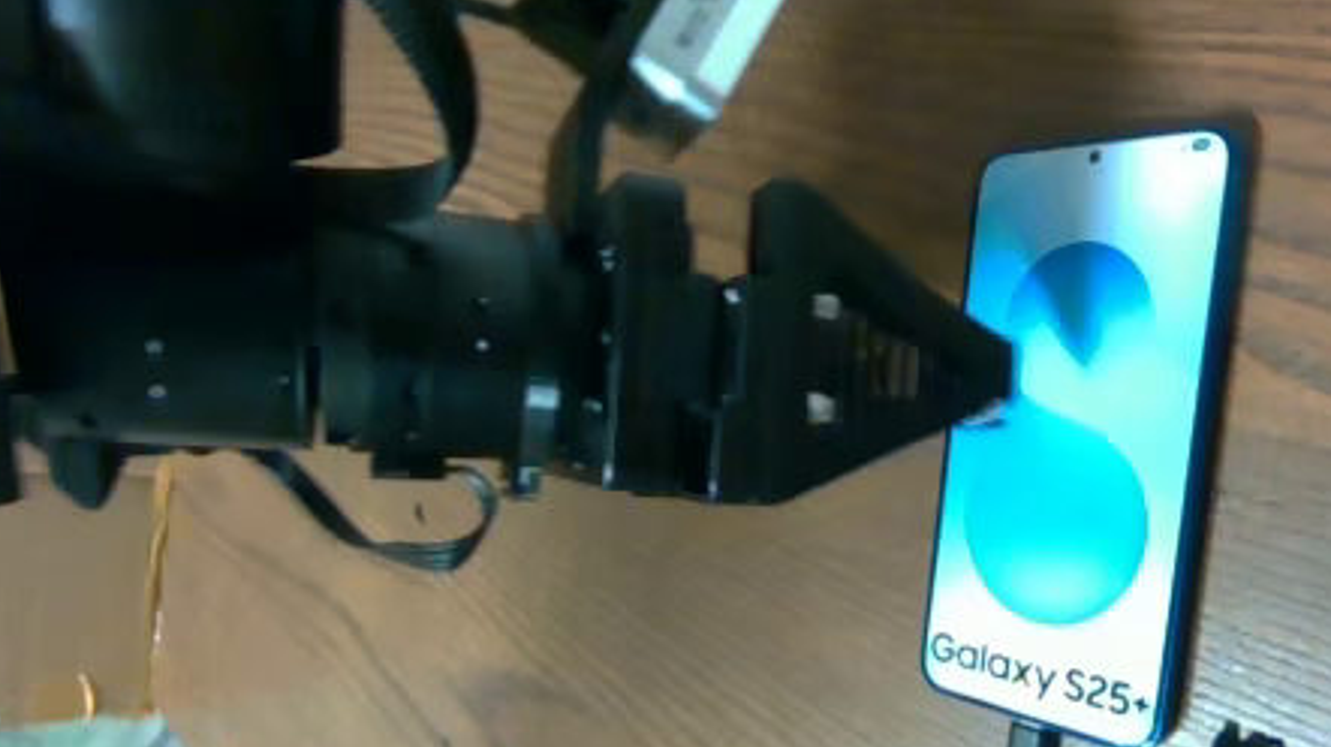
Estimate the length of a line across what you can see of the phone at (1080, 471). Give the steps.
Actual size ≈ 15.3 cm
Opposite edges: (1051, 724), (1120, 141)
Apparent size = √((1120 − 1051)² + (724 − 141)²) = 587 px
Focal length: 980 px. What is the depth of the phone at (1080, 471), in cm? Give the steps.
Distance from the camera = focal length × actual size ÷ apparent size = 980 × 15.3 ÷ 587 = 25.5 cm
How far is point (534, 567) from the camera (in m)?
0.44
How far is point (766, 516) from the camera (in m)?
0.35
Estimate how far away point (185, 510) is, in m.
0.78
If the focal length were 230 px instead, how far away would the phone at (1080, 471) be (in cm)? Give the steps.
Distance from the camera = focal length × actual size ÷ apparent size = 230 × 15.3 ÷ 587 = 6.0 cm
